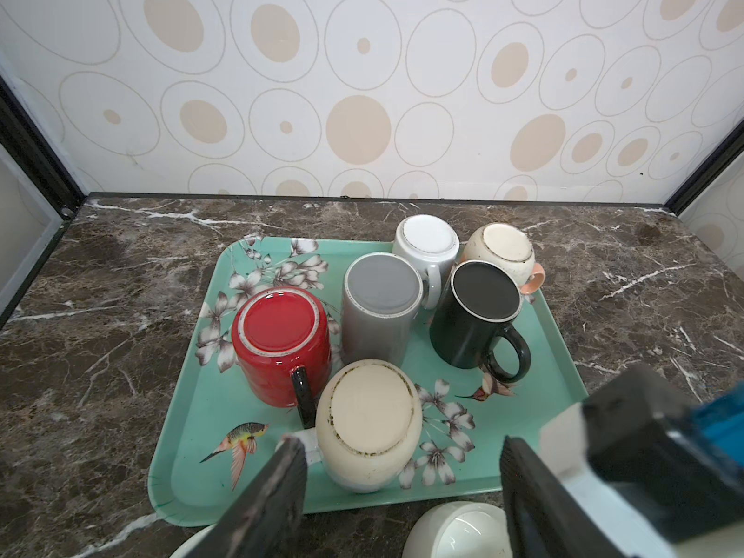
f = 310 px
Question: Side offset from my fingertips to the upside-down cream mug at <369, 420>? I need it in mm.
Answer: It's 24 mm left.

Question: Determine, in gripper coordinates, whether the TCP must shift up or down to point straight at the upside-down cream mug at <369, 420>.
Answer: You'd move down.

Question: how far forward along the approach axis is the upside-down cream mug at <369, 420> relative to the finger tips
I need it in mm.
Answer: 107 mm from the fingertips.

